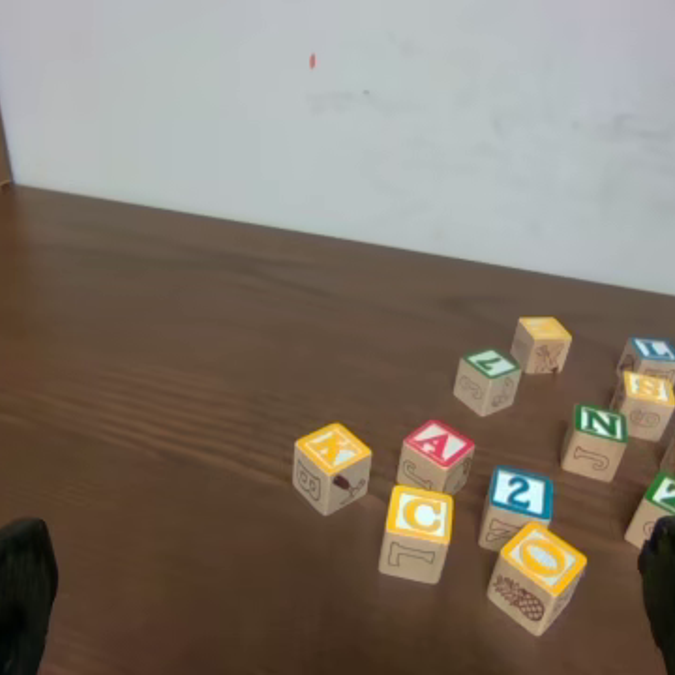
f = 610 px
<question>On which side of the block at (540, 563), right or left as the camera sees it, should a brace go so it doesn't tip when the gripper pulls it sideways?</question>
<answer>left</answer>
<question>If a sonar at the camera pinged, whose echo would come back last, the yellow-faced cube at (540, 345) or the block at (540, 563)?</question>
<answer>the yellow-faced cube</answer>
<question>If they were exactly equal in size, which would fill less of the frame: the yellow-faced cube at (540, 345) or the block at (540, 563)?</question>
<answer>the yellow-faced cube</answer>
<question>Would a line sliding down from the top of the photo reach the block at (540, 563) before the yellow-faced cube at (540, 345)?</question>
<answer>no</answer>
<question>To separate the yellow-faced cube at (540, 345) from the gripper, is it good advice to move the yellow-faced cube at (540, 345) toward the camera image's right?</question>
<answer>yes</answer>
